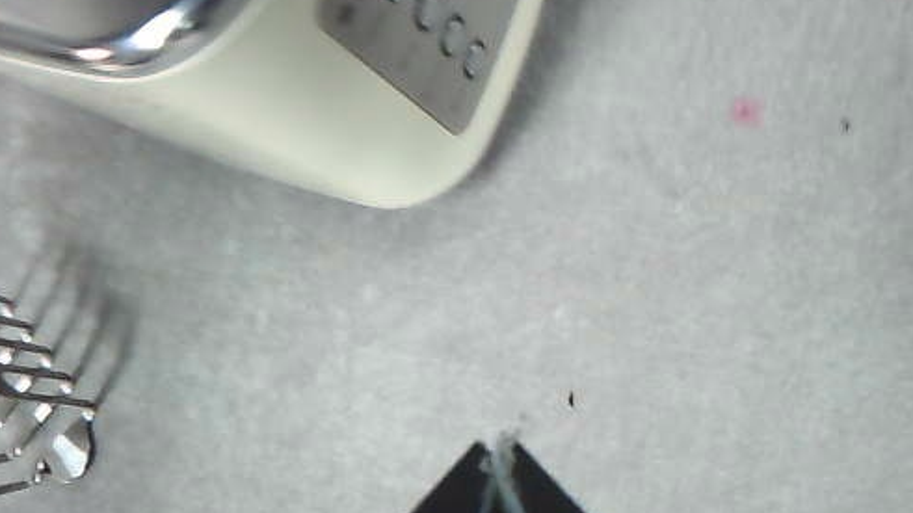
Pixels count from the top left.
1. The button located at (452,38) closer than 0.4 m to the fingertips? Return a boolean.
true
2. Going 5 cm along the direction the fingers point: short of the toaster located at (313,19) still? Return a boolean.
true
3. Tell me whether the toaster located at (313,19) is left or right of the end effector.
left
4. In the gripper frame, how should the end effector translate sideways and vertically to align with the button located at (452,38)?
left 0.019 m and up 0.051 m
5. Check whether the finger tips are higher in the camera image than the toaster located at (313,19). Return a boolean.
false
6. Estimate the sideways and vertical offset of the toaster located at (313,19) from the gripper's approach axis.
left 0.052 m and up 0.060 m
